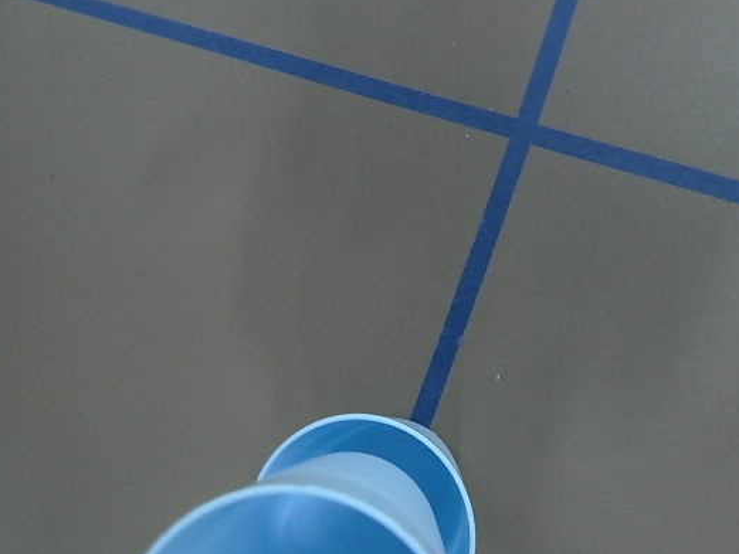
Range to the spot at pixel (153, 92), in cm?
Depth: 34.5 cm.

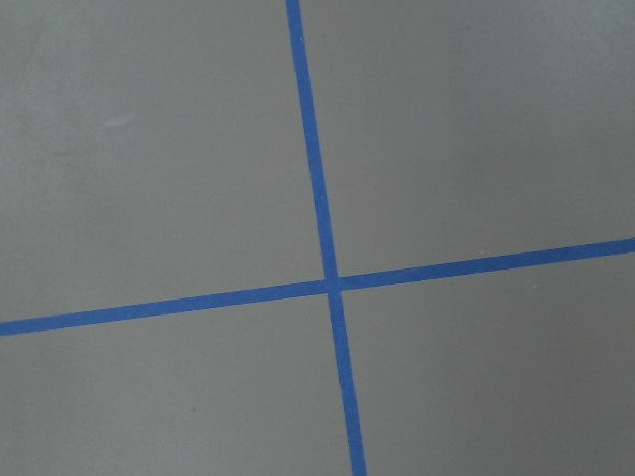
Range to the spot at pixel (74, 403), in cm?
Depth: 35.9 cm.

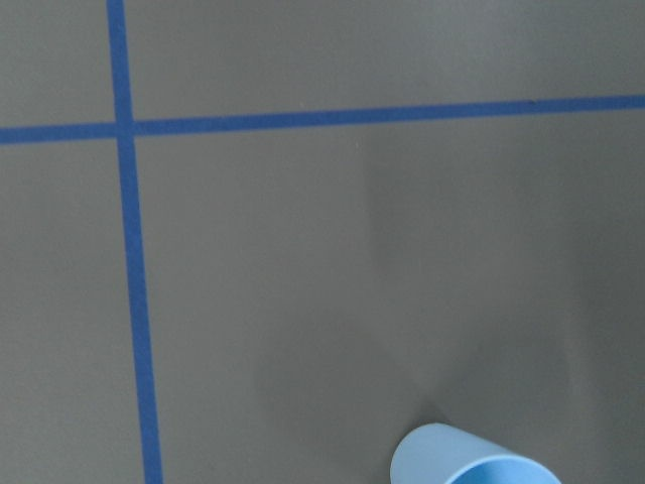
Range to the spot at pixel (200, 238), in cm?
Depth: 28.6 cm.

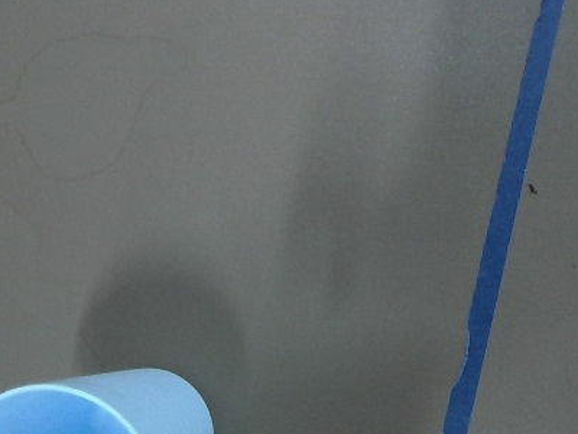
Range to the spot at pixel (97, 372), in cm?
Depth: 30.8 cm.

